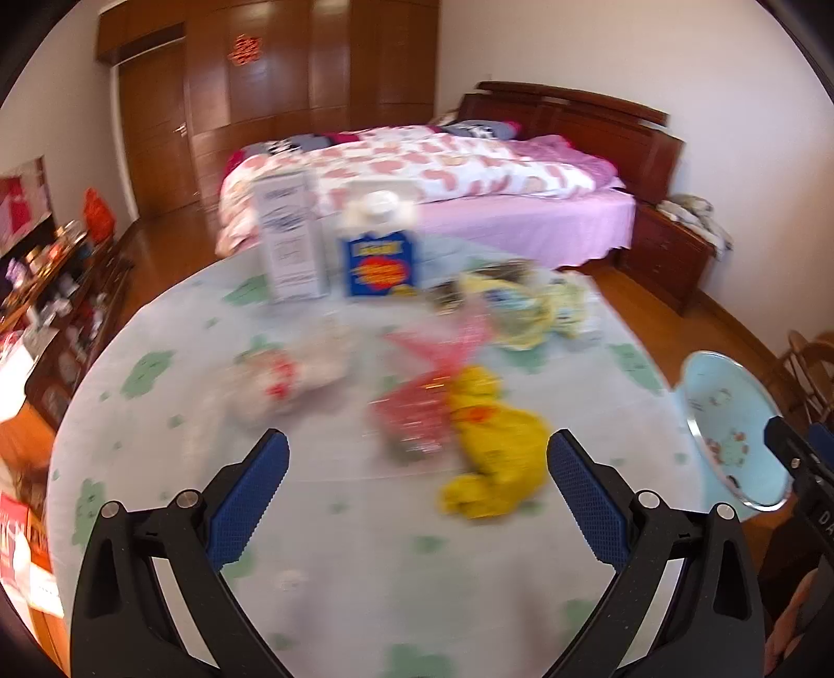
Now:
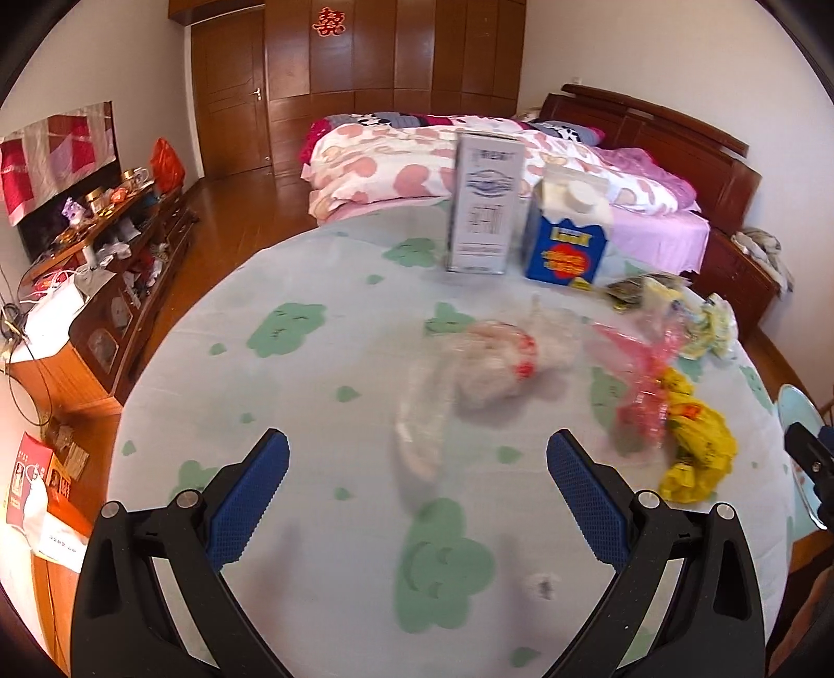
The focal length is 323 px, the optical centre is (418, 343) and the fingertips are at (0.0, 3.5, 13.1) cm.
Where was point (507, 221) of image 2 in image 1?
[311, 248]
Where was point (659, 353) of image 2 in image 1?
[454, 353]
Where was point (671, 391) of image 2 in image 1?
[455, 394]
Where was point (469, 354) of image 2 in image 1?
[239, 382]
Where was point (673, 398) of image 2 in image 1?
[454, 402]
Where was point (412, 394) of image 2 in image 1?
[201, 419]
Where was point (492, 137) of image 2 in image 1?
[280, 177]
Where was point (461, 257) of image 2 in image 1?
[281, 289]
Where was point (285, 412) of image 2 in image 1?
[139, 440]
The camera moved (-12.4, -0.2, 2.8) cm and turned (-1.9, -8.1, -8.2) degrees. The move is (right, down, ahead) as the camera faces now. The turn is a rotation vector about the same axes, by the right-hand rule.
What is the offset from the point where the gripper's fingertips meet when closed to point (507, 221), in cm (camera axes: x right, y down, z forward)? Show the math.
In image 1: (311, 248)
Lens distortion: too large to triangulate
Depth by eye ≈ 26.1 cm
Right of the camera ≈ 7.8 cm
Down from the camera ≈ -10.7 cm
From the fingertips = (right, down, depth) - fingertips = (7.8, -10.7, 26.1) - (0.0, 3.5, 13.1) = (7.8, -14.2, 13.0) cm
Is that point where the fingertips would close? no
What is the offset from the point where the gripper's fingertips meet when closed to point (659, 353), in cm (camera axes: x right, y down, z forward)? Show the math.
In image 1: (454, 353)
Lens distortion: too large to triangulate
Depth by eye ≈ 19.1 cm
Right of the camera ≈ 18.0 cm
Down from the camera ≈ 0.8 cm
From the fingertips = (right, down, depth) - fingertips = (18.0, 0.8, 19.1) - (0.0, 3.5, 13.1) = (18.0, -2.7, 6.0) cm
Is that point where the fingertips would close? no
